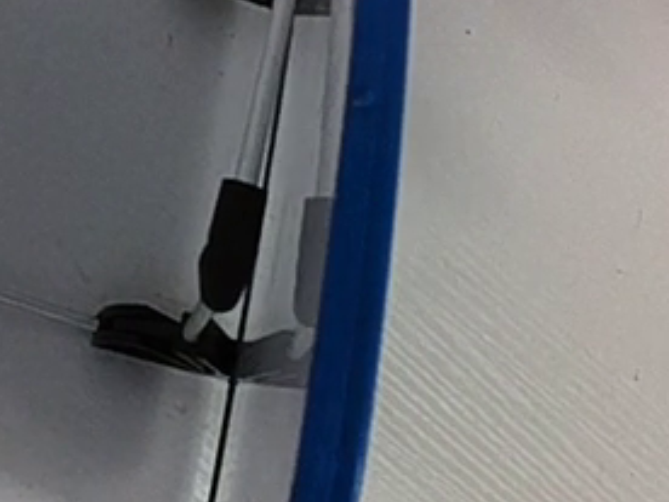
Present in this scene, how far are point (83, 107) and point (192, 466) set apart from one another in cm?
13.7

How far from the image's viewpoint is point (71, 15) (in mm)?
298

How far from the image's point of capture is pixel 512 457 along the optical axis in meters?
0.337

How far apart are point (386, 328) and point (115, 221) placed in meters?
0.114

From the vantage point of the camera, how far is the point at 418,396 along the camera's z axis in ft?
1.064

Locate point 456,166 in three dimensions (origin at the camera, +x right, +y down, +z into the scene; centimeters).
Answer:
(5.4, -3.6, 36.0)

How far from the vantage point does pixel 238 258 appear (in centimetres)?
16.0

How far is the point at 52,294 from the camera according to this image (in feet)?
0.889

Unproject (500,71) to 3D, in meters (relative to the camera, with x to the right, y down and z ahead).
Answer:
(0.081, -0.084, 0.387)

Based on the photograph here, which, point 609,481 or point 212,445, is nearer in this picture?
point 212,445

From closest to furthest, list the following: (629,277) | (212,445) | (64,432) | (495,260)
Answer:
(64,432) < (212,445) < (495,260) < (629,277)

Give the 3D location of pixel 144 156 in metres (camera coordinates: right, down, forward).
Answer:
(-0.070, -0.035, 0.298)

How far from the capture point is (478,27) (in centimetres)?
38.8

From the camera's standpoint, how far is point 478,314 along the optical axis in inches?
13.62

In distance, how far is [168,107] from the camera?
0.307m

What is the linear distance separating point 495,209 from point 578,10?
0.140m

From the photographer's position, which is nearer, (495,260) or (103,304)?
(103,304)

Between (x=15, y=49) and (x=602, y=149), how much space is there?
0.929 ft

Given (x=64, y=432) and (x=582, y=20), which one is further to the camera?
(x=582, y=20)

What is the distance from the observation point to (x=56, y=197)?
0.917ft

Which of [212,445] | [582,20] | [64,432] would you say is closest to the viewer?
[64,432]

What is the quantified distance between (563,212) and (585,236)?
0.016 meters
